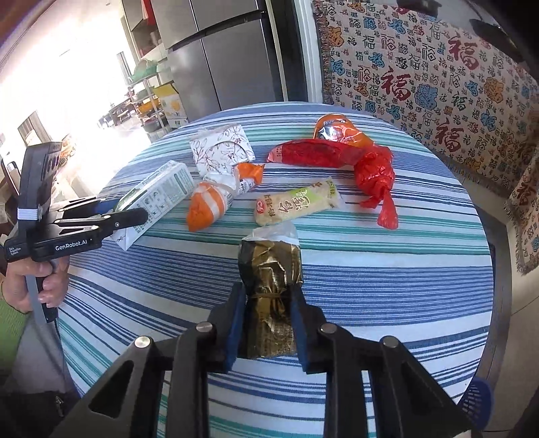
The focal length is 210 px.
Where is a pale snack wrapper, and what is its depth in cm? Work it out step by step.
Pixel: (296, 205)
Edges: (254, 213), (338, 192)
Size in the image = sqrt((338 - 254)^2 + (213 - 192)^2) = 87 px
Physical size ≈ 8.9 cm
Depth = focal length * physical size / size in the image = 210 * 8.9 / 87 = 21.5 cm
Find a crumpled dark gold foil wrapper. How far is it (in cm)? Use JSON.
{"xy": [269, 289], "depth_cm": 11.6}
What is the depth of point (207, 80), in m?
0.940
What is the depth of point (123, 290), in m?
0.186
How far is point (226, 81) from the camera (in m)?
0.889
